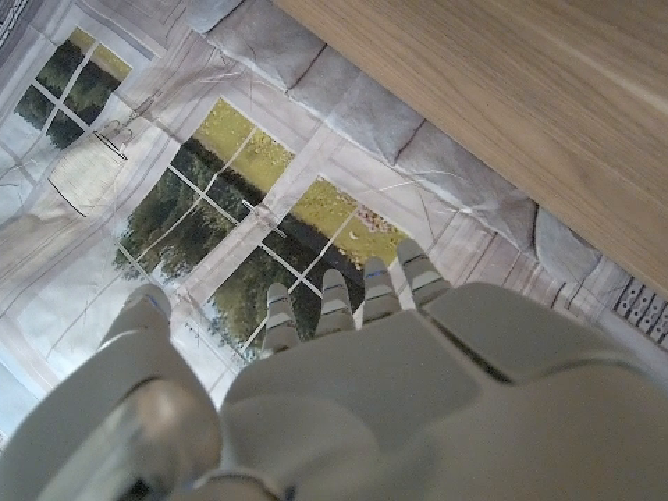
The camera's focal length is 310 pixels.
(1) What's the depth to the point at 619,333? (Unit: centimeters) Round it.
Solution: Close to 42 centimeters.
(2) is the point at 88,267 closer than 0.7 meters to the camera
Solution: yes
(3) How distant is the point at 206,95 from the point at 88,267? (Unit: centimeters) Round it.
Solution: I get 30 centimeters.
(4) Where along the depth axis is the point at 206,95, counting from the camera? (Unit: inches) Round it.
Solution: Roughly 18 inches.
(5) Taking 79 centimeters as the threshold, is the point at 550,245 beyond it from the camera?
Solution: no
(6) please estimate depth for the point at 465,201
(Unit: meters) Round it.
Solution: That's 0.43 meters.
